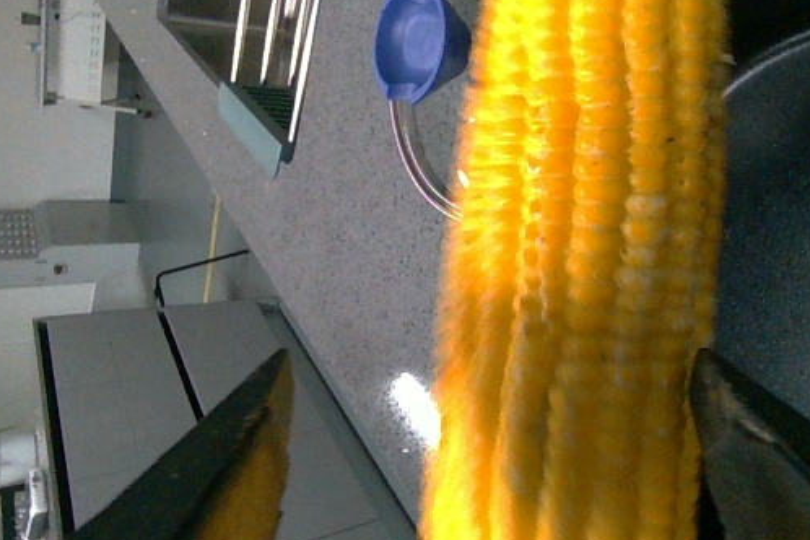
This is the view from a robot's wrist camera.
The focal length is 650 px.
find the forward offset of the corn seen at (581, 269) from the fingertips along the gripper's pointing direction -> Roughly 1.0 cm
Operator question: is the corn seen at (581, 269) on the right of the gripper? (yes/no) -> Yes
